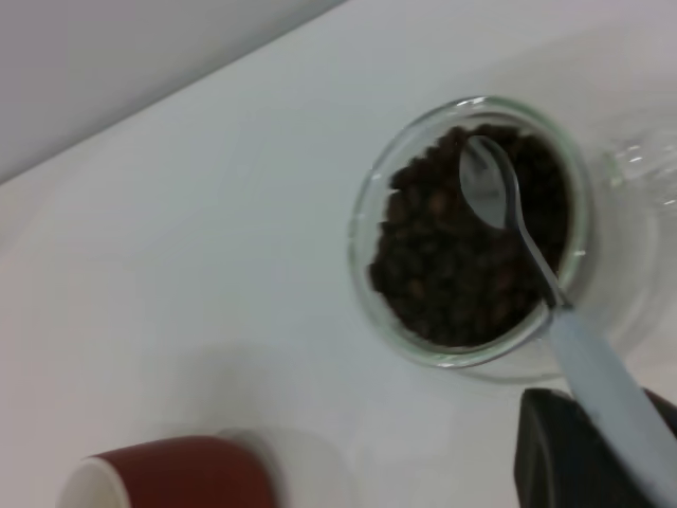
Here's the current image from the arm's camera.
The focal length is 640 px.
proximity winner the beans at (455, 266) vs the point at (336, 398):
beans at (455, 266)
farther from camera (the spoon at (492, 191) vs the point at (473, 92)):
point at (473, 92)
distance camera to the point at (149, 127) (centimeters):
49.0
d(the point at (640, 187), the beans at (455, 266)) (centimeters):
8.9
depth reading for the point at (502, 229) (centimeters):
19.9
